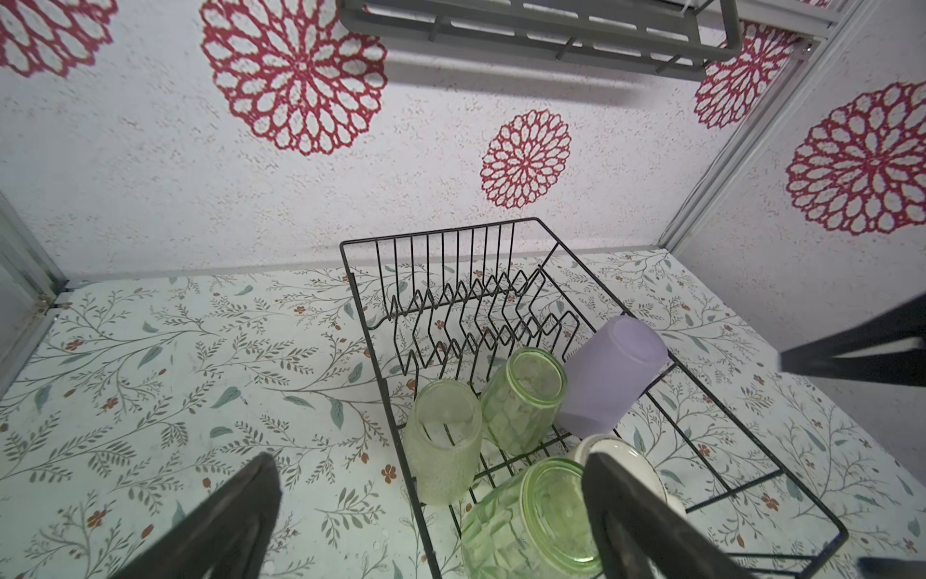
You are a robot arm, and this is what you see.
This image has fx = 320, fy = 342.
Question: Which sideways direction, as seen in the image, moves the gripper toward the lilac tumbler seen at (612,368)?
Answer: Right.

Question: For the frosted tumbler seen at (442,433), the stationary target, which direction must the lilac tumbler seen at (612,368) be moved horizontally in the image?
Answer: Left.

